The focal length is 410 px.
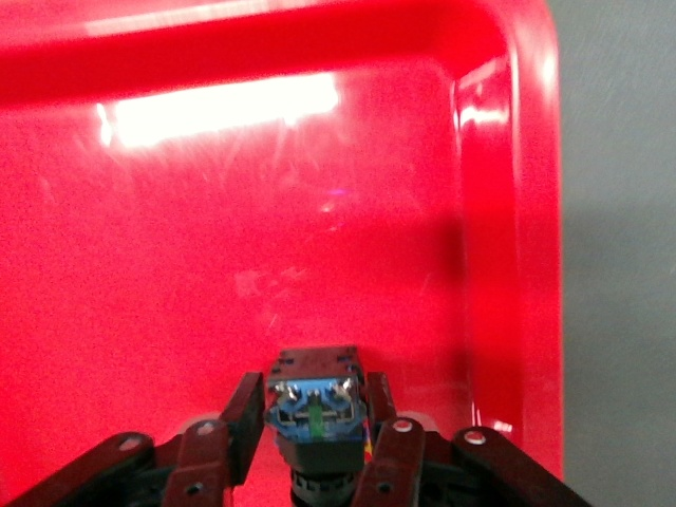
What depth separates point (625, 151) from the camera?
15.3 centimetres

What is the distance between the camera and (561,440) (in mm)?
147

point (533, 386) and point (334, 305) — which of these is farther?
point (334, 305)

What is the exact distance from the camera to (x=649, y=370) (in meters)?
0.171

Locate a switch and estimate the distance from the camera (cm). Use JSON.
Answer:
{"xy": [316, 408], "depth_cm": 14.4}

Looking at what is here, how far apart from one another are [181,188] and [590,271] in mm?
165

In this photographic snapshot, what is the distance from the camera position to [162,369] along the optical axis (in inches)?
6.81

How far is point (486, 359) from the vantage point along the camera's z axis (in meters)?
0.161

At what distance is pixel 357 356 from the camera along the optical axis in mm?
160

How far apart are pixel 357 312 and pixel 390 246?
0.030m

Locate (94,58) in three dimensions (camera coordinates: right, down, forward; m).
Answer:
(-0.081, -0.066, 0.134)

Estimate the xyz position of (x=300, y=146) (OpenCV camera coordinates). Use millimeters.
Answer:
(-15, -42, 153)

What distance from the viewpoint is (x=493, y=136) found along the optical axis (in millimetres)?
134

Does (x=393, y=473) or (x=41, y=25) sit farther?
(x=41, y=25)

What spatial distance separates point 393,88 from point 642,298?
0.131 m

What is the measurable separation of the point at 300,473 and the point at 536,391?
3.56 inches

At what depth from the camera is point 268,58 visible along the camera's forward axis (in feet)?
0.462

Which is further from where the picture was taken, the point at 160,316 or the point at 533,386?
the point at 160,316
